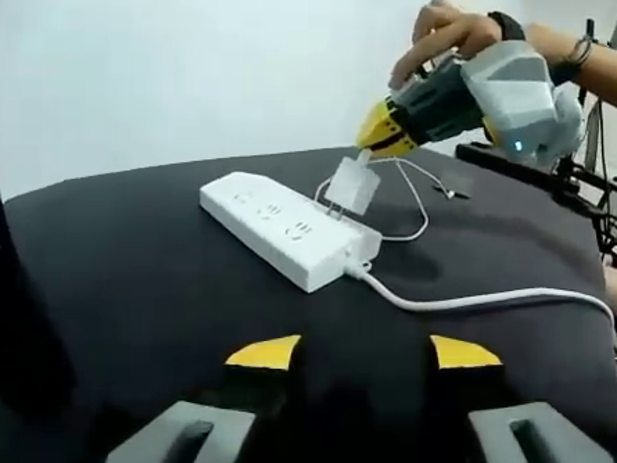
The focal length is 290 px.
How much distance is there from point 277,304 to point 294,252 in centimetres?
4.4

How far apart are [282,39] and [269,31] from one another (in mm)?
38

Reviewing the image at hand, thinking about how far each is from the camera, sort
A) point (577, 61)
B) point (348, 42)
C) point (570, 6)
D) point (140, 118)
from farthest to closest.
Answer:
point (570, 6), point (348, 42), point (140, 118), point (577, 61)

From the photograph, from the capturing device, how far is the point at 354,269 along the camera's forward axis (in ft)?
0.846

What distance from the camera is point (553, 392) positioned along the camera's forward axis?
131 millimetres

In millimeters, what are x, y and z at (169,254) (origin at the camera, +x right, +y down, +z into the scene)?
(-136, 24, 264)

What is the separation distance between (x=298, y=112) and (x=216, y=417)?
68.6 centimetres

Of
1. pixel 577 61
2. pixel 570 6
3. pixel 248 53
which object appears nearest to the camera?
pixel 577 61

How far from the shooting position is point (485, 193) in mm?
554

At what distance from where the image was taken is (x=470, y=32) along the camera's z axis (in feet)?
0.535

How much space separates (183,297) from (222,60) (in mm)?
470

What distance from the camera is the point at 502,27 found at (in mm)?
156

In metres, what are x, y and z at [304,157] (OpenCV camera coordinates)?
(-0.012, -0.166, 0.650)

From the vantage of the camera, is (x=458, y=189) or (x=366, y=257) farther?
(x=458, y=189)

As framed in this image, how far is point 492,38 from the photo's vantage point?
154mm

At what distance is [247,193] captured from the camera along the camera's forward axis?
32.6 centimetres

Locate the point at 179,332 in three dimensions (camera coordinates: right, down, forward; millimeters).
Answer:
(-92, 70, 184)

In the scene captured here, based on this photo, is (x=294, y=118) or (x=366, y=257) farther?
(x=294, y=118)

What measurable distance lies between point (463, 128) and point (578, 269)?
28.4cm

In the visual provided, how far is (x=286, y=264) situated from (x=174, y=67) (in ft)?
1.431

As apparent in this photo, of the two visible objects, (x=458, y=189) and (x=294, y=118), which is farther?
(x=294, y=118)

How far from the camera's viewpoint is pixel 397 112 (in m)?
0.232

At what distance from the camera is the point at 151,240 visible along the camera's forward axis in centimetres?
28.1
